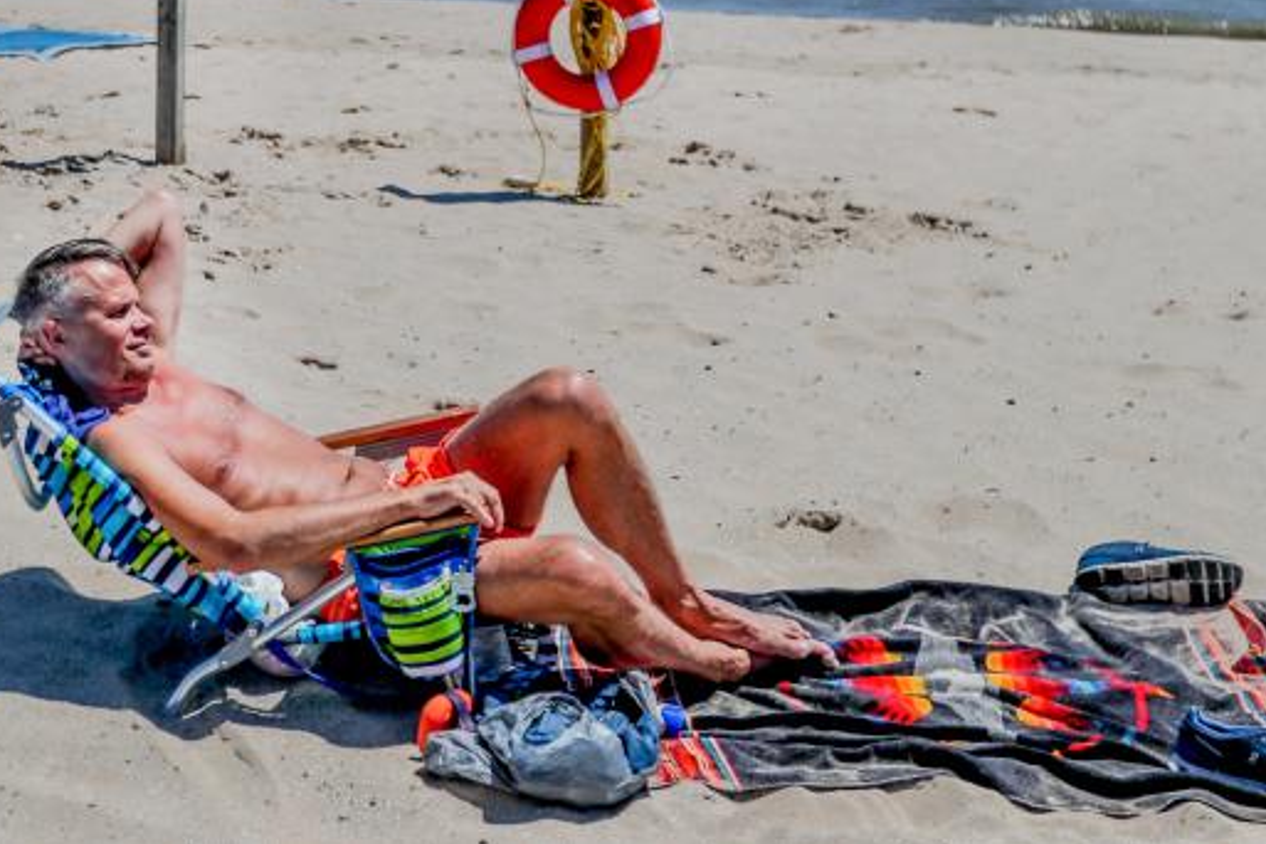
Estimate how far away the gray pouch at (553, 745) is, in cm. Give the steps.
Edges: (432, 735), (649, 785)
Real size ~ 34.0 cm
Apparent size = sqrt((649 - 432)**2 + (785 - 735)**2) = 223 px
Focal length ~ 2000 px
Depth = focal length * real size / apparent size = 2000 * 34.0 / 223 = 304.9 cm
